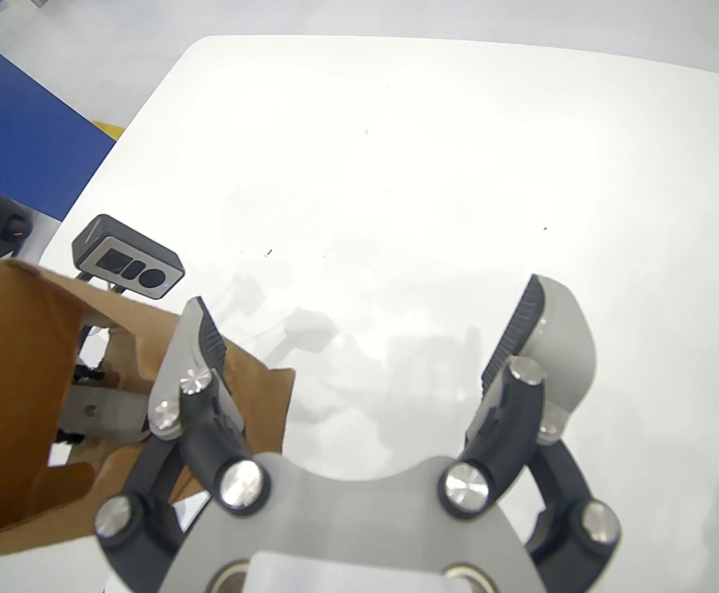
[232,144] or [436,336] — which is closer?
[436,336]

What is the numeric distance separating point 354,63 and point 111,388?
522 millimetres

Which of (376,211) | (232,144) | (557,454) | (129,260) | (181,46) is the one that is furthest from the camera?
(181,46)

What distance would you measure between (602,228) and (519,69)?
236 mm

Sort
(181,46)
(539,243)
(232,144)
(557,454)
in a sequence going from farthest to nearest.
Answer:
(181,46) > (232,144) > (539,243) > (557,454)

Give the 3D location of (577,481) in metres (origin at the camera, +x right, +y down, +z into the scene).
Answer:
(0.051, 0.043, 0.072)

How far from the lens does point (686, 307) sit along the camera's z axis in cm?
25.2

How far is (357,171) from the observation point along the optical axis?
38.6 centimetres

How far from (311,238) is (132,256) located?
205 millimetres

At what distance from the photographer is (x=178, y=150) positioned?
1.646 feet

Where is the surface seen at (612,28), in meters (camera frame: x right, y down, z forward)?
(1.015, -1.064, 1.099)

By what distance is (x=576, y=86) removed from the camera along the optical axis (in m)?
0.339

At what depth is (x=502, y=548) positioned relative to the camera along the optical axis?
0.165 feet

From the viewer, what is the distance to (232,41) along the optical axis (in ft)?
1.865

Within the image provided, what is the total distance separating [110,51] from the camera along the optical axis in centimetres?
235.6

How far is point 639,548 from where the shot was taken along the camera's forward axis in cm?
21.8

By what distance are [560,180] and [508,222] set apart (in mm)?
70

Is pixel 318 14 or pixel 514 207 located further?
pixel 318 14

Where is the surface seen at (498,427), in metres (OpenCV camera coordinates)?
(0.030, 0.027, 0.066)

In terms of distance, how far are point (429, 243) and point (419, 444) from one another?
0.196m

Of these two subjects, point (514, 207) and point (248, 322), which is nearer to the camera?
point (514, 207)

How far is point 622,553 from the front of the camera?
220mm

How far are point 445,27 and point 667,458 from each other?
5.821 ft
